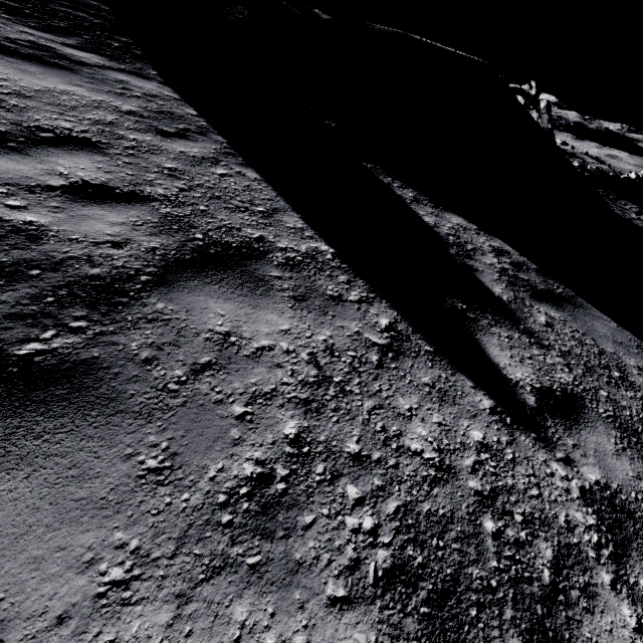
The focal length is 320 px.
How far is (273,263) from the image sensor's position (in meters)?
2.77

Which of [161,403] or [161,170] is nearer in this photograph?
[161,403]

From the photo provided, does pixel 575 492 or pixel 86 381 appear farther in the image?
pixel 575 492

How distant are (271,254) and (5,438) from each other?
208 centimetres

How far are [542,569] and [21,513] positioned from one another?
2.23 metres

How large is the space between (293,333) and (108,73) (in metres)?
6.14

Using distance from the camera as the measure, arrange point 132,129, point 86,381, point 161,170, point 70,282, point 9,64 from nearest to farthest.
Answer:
1. point 86,381
2. point 70,282
3. point 161,170
4. point 132,129
5. point 9,64

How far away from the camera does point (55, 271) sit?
193cm

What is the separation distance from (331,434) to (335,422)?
0.27ft

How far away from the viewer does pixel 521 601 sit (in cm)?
143

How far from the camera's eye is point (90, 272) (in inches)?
79.3

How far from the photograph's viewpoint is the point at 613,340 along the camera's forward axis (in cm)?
408

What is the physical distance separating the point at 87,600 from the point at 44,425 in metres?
0.68

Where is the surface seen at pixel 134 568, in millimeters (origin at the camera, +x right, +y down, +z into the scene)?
(-643, 846, 1103)

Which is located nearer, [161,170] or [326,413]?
[326,413]

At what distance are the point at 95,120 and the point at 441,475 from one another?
195 inches

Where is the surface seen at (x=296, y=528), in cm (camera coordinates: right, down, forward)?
(-10, 87, 135)

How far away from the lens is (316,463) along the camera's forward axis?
1.59 metres

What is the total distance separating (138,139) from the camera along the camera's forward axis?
3.71 metres

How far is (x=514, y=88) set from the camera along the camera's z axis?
18969mm

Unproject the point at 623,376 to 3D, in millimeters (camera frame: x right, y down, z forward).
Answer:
(3208, 582, 3416)

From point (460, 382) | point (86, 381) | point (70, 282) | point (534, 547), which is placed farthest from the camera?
point (460, 382)

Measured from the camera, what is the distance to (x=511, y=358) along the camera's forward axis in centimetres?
291
